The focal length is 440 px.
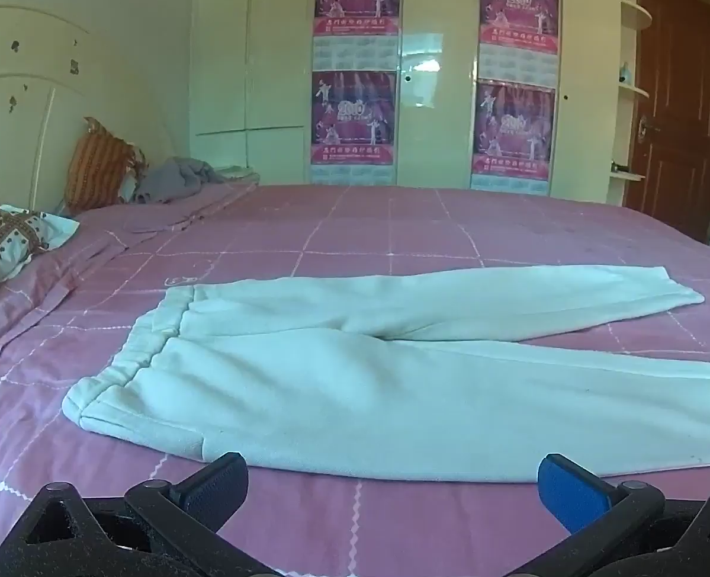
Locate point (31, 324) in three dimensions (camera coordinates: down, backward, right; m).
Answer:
(0.035, -0.566, -0.508)

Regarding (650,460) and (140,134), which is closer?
(650,460)

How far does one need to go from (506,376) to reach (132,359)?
1.207ft

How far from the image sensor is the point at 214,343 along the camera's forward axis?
47.2cm

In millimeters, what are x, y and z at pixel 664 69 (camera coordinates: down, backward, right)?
(-1522, -2134, 1920)

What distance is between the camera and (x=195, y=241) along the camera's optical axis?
35.25 inches

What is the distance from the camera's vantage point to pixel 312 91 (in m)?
1.988

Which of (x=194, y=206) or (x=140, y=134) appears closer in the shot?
(x=194, y=206)

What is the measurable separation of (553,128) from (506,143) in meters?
0.262

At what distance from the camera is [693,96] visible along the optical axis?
2172 mm

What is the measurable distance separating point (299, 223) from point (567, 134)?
5.467 feet

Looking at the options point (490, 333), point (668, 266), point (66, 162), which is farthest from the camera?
point (66, 162)

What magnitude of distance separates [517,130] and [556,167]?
0.278m

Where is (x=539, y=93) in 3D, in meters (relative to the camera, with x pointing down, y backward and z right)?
(-0.983, -1.915, 0.864)

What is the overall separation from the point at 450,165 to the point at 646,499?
7.049 ft

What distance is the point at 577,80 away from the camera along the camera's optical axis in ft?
6.132

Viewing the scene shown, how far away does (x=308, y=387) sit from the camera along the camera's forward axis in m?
0.397

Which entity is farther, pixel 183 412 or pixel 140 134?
pixel 140 134

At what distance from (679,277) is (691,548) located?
0.932 m

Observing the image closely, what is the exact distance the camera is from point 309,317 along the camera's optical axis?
517mm

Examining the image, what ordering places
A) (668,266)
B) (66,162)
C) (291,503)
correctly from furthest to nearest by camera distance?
(66,162) → (668,266) → (291,503)

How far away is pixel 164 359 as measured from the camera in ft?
1.395

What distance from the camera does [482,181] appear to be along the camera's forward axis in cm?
210.1
